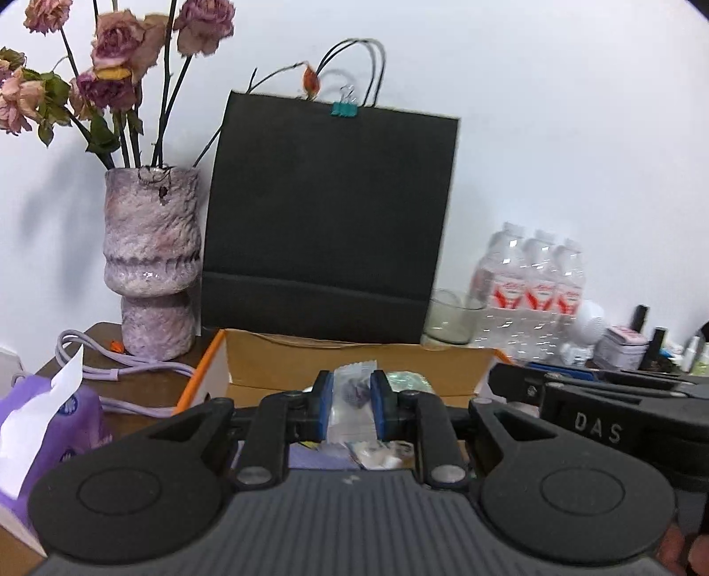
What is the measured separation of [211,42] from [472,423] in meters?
0.346

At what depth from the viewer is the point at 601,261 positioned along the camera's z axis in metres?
0.493

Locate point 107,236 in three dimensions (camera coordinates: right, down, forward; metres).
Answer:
(-0.287, -0.072, 0.306)

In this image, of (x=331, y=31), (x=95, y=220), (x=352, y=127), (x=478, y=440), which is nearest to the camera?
(x=478, y=440)

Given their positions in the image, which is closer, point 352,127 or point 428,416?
point 428,416

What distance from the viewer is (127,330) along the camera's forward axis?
14.02 inches

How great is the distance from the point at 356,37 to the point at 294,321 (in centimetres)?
39.3

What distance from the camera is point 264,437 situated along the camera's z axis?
2.87 inches

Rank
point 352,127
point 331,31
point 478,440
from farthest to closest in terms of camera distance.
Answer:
point 331,31 > point 352,127 > point 478,440

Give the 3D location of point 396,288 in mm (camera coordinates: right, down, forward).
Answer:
(48, -10, 352)

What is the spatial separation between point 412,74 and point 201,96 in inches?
11.69

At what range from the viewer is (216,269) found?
0.335m

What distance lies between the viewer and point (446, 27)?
351mm

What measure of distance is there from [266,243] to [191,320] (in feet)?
0.562

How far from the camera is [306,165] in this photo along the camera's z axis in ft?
1.050

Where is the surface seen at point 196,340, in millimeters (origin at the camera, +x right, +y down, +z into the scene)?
(-221, 62, 433)

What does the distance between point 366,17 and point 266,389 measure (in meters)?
0.516

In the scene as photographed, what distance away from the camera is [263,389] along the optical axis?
0.361 metres

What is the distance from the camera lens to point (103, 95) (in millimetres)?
190

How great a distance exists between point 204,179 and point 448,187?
0.309 meters

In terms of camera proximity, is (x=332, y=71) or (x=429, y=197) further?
(x=332, y=71)

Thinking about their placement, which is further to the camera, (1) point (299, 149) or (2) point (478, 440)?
(1) point (299, 149)

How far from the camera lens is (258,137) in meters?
0.305
